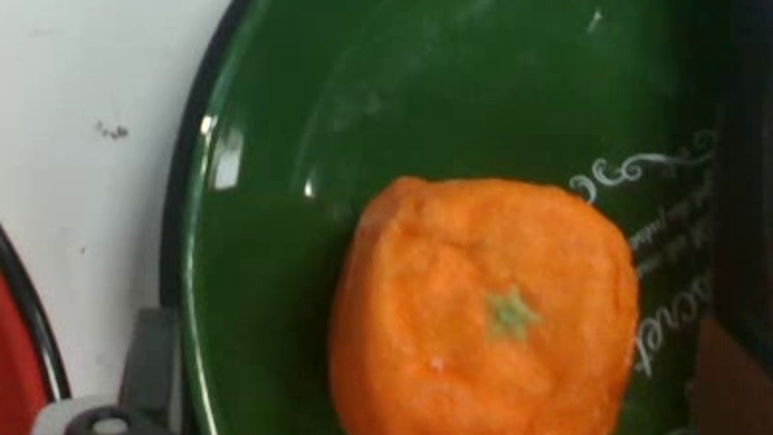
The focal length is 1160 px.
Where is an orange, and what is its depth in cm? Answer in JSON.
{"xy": [483, 328], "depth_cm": 20.4}
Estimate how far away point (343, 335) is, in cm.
21.8
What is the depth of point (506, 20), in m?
0.26
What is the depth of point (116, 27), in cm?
27.3
